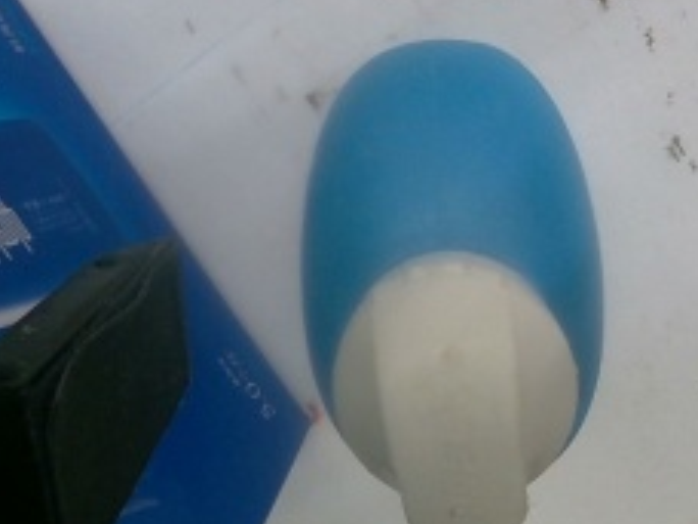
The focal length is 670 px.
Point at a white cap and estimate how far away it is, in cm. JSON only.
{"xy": [454, 384], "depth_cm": 8.1}
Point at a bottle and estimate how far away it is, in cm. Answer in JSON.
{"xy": [451, 262], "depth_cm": 9.1}
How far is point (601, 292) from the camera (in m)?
0.268
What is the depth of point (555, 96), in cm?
26.2
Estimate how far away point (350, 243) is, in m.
0.104
